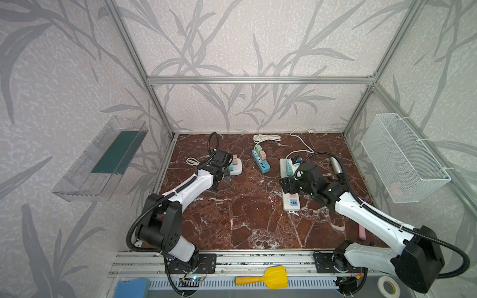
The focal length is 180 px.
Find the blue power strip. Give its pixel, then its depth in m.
(263, 165), 1.048 m
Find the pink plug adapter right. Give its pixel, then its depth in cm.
(262, 155), 103.8 cm
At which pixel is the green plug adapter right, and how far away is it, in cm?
(258, 148), 107.0 cm
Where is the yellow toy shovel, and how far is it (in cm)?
(275, 277), 71.6 cm
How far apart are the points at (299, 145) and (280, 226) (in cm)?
53.1
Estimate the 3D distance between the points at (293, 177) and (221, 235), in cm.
42.7
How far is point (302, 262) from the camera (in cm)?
77.2
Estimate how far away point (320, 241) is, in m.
0.822
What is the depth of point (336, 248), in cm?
68.8
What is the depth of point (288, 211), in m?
0.900
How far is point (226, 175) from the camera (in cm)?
84.1
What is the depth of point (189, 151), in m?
1.158
